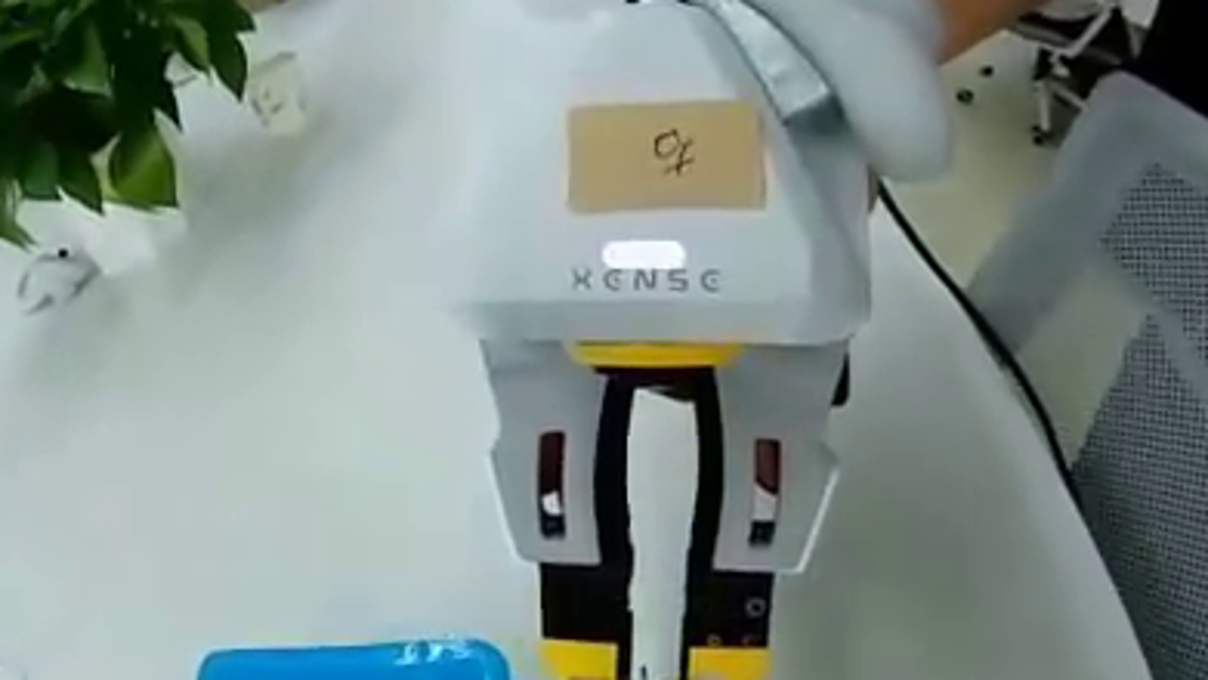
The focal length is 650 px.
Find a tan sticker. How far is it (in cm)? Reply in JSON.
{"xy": [665, 156], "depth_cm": 7.9}
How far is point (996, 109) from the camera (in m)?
1.94
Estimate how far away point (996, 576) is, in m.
0.23
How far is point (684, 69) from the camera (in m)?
0.08
